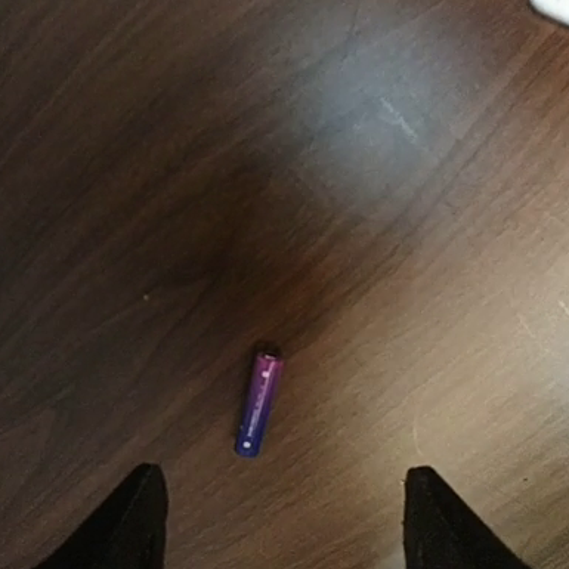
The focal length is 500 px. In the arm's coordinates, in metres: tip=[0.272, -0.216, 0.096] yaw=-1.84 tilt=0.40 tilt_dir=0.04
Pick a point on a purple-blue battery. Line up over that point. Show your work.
Purple-blue battery: pixel (268, 365)
Where the gripper would land: (315, 361)
Error right in the image ≈ -0.017 m
Error up in the image ≈ 0.001 m
Image right, in the arm's axes = (cos(yaw), sin(yaw)) = (cos(-1.84), sin(-1.84)) = (-0.266, -0.964)
Image up, in the arm's axes = (-sin(yaw), cos(yaw)) = (0.964, -0.266)
Move = error right × image right + error up × image up = -0.017 × (-0.266, -0.964) + 0.001 × (0.964, -0.266) = (0.005, 0.016) m
Target = tip + move = (0.272, -0.216) + (0.005, 0.016) = (0.277, -0.200) m
Distance to move = √(0.005² + 0.016²) = 0.017 m
Lined up already (within 0.02 m)? 0.017 < 0.02, so yes
